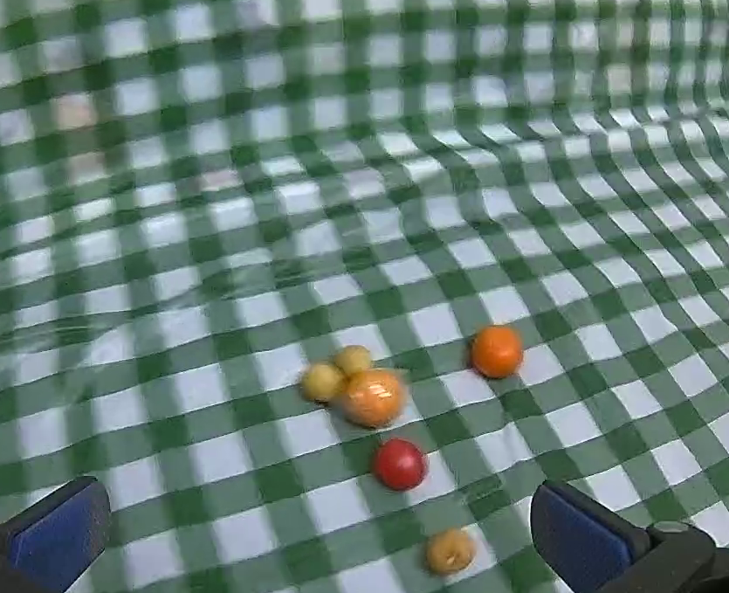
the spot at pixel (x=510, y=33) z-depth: 63.1 cm
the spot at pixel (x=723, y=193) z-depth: 63.5 cm
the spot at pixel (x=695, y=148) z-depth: 67.9 cm
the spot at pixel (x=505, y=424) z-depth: 43.1 cm
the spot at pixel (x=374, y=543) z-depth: 36.7 cm
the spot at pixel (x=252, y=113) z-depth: 59.3 cm
